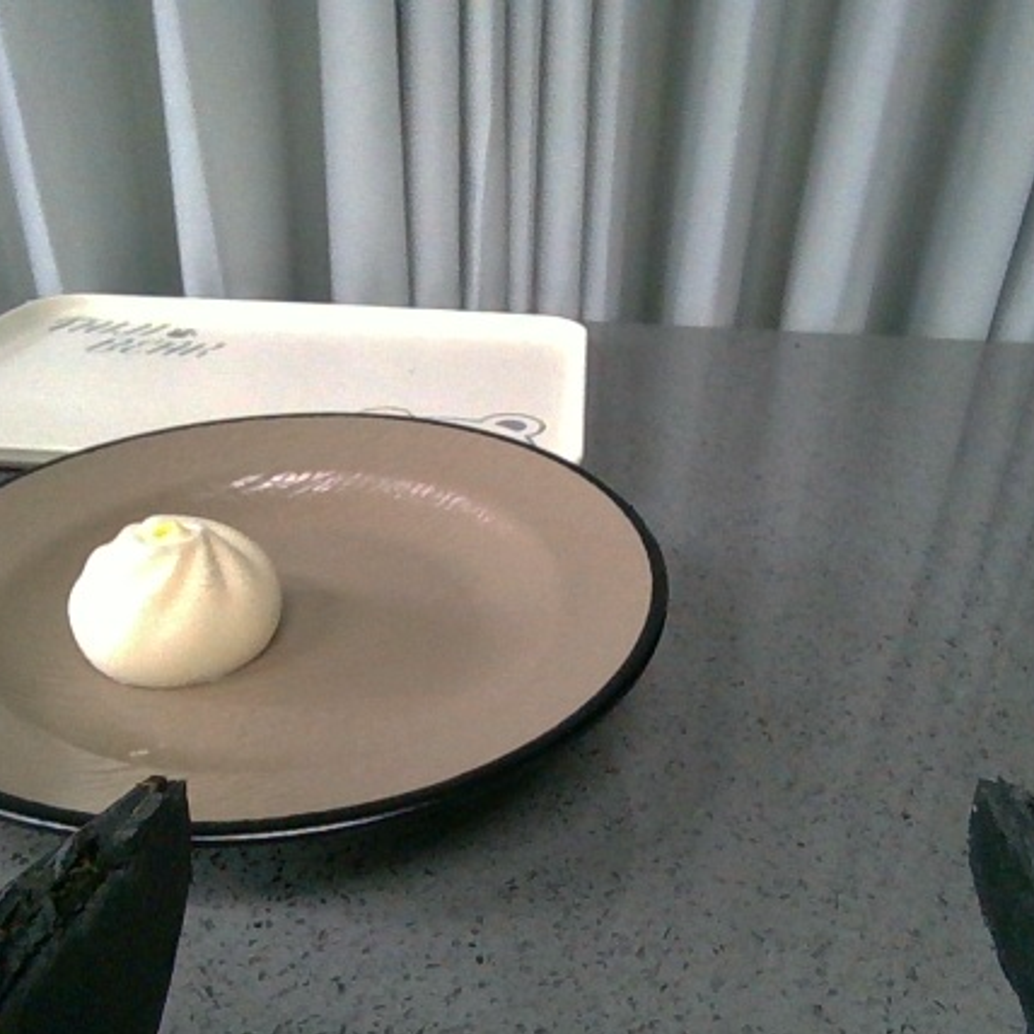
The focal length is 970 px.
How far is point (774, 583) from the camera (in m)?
0.371
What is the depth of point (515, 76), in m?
0.614
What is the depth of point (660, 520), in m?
0.419
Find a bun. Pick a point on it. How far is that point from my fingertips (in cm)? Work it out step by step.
Where the fingertips would meet: at (557, 807), depth ≈ 10.0 cm
Bun: at (172, 602), depth ≈ 25.3 cm
Ahead = object depth − fingertip depth = 25.3 − 10.0 = 15.3 cm
Right of the fingertips ≈ -8.9 cm
Down from the fingertips ≈ -2.0 cm
Total distance = √(ahead² + right² + down²) = √(15.3² + (-8.9)² + (-2.0)²) = 17.8 cm
